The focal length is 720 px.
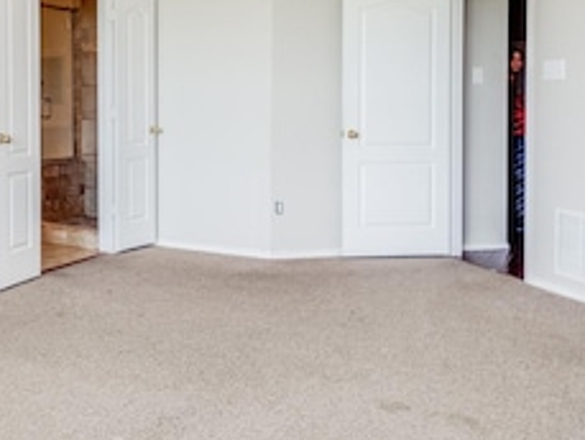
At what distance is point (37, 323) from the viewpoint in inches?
147

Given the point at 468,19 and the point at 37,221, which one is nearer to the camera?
the point at 37,221

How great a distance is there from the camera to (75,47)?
25.1 ft

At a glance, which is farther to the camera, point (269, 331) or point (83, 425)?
point (269, 331)

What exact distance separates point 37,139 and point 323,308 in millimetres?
2099

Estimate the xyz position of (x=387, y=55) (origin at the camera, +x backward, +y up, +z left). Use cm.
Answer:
(-545, 123, -66)

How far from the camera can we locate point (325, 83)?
5.47 m

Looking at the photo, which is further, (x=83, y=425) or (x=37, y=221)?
(x=37, y=221)

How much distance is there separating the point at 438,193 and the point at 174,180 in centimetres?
198

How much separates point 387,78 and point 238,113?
1118 millimetres

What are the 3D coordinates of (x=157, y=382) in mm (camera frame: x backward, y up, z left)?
(-3098, -677, 591)

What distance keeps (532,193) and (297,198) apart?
1549 mm

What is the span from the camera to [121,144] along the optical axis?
5.26m

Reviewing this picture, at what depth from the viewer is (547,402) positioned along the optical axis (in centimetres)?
319

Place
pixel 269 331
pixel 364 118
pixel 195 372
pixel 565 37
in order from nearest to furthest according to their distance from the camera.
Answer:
1. pixel 195 372
2. pixel 269 331
3. pixel 565 37
4. pixel 364 118

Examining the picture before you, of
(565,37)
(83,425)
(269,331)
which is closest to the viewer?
(83,425)

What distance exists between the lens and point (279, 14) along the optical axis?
5.26 metres

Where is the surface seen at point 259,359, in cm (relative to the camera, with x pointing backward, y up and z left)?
(-345, -62, 18)

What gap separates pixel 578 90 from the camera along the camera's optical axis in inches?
177

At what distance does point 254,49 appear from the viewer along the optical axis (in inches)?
209

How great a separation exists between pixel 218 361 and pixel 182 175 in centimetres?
252

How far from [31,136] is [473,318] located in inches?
111

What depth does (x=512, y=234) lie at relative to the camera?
6292 millimetres
